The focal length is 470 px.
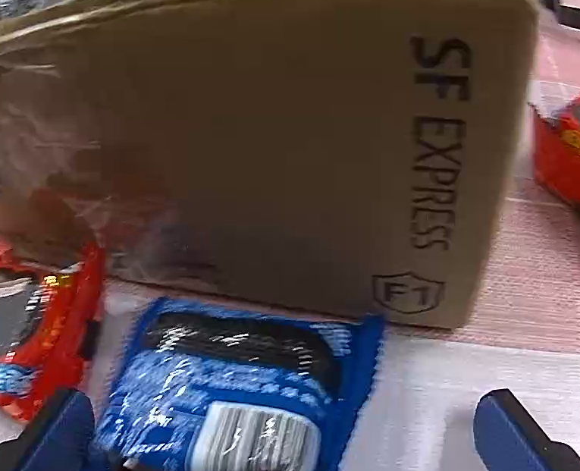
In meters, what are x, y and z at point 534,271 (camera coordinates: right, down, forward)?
(0.094, 0.013, 0.161)

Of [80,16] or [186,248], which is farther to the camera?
[186,248]

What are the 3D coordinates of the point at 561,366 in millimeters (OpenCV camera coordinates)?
(94, 44, 136)

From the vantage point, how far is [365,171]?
10.0 cm

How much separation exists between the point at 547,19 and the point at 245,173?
31.4 cm

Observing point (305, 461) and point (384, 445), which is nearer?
point (305, 461)

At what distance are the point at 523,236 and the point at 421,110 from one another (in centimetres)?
11.6

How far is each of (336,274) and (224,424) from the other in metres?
0.06

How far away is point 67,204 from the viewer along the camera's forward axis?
0.15 m

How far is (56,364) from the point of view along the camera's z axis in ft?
0.47

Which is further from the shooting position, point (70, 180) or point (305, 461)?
point (70, 180)

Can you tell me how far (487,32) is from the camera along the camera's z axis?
6.6cm

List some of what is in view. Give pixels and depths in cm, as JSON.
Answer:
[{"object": "blue snack packet", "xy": [239, 409], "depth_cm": 11.2}]

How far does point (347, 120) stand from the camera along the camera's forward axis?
90 mm

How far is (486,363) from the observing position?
0.14 m

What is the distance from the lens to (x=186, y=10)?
7.8cm

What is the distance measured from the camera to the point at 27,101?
10.9 centimetres

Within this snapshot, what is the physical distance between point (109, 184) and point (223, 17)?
71 mm
